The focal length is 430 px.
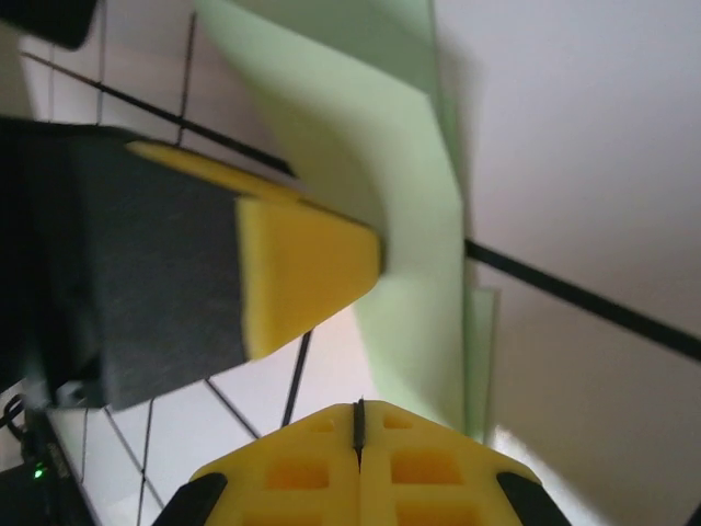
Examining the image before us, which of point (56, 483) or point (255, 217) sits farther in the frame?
point (56, 483)

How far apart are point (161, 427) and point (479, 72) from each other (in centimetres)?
22.5

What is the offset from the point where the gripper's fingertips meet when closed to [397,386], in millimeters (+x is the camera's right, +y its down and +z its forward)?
(11, -2, 23)

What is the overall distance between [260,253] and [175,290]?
19 mm

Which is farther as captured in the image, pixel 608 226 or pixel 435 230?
pixel 435 230

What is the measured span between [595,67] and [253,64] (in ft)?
0.353

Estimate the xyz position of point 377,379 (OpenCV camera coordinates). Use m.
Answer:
(0.008, 0.031, 0.121)

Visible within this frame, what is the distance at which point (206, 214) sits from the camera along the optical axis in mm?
84

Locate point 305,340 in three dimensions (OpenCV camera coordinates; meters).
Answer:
(-0.015, 0.024, 0.141)

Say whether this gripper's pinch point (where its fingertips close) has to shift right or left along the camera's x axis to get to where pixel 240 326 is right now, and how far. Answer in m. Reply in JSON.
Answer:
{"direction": "left", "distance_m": 0.025}

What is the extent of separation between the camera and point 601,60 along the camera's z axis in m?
0.077

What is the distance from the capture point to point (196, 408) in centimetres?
19.7

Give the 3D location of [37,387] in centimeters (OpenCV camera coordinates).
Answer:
(-7.1, 2.7, 9.7)

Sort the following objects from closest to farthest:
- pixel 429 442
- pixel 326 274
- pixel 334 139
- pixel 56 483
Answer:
pixel 429 442 < pixel 326 274 < pixel 334 139 < pixel 56 483

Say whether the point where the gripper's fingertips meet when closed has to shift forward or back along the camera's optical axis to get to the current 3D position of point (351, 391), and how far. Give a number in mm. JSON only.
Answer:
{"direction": "forward", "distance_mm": 36}

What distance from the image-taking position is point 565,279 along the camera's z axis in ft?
0.279

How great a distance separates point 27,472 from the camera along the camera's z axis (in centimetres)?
36.3

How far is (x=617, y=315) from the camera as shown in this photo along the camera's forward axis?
0.261 ft

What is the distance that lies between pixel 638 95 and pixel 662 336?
42mm

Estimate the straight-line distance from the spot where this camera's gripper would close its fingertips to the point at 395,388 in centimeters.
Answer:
2.6

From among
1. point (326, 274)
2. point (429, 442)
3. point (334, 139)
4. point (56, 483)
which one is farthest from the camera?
point (56, 483)

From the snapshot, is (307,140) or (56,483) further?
(56,483)

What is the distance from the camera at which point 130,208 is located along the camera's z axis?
8.3 cm

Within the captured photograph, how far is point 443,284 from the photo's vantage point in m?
0.104

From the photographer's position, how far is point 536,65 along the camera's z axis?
85 mm

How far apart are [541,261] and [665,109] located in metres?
0.033

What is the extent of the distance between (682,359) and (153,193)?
100 millimetres
